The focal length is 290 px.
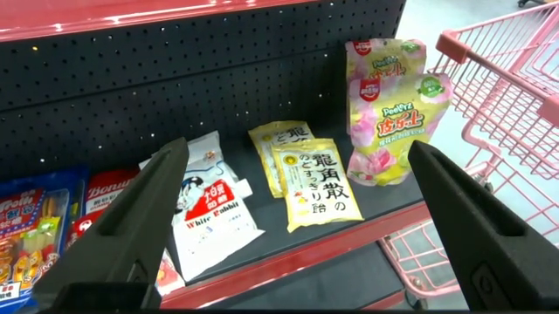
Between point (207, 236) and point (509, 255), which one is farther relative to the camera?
point (207, 236)

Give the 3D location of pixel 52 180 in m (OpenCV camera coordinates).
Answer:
(-0.412, 0.033, 0.516)

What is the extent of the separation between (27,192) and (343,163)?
56.9 centimetres

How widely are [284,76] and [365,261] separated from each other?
23.36 inches

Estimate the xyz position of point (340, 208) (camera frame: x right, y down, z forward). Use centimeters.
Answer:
(10.6, 8.0, 49.8)

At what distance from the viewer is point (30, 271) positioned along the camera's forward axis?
40.2 cm

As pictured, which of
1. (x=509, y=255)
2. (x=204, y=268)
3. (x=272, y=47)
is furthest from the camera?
(x=272, y=47)

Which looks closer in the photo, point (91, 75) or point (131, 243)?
point (131, 243)

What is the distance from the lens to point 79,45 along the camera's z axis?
1.385 ft

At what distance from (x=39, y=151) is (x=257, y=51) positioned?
0.426m

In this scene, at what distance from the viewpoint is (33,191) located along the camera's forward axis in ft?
1.616

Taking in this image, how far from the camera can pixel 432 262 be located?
0.965m

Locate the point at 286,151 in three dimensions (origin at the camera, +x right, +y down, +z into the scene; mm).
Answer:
(13, -21, 568)

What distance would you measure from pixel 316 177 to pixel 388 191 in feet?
0.457

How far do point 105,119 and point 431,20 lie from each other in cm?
285.8

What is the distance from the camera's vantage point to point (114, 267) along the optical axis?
6.9 cm

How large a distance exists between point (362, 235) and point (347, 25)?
394 mm

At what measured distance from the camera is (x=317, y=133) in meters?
0.632

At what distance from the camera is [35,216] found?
1.504 ft

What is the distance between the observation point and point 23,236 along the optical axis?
0.435m

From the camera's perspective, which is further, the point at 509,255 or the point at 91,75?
the point at 91,75

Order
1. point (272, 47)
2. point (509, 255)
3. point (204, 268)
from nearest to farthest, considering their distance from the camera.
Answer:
point (509, 255)
point (204, 268)
point (272, 47)

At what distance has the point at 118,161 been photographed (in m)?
0.572
